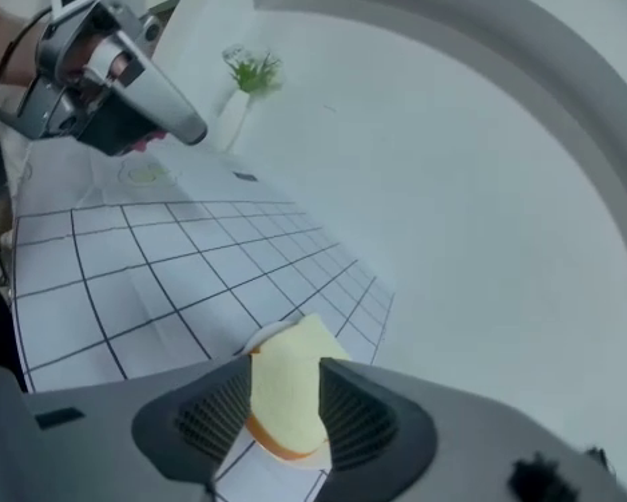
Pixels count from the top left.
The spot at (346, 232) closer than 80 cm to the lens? yes
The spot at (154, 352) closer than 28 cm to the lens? yes
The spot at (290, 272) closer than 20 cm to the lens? no
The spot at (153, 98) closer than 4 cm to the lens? no
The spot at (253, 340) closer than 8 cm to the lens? no
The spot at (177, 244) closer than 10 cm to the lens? no
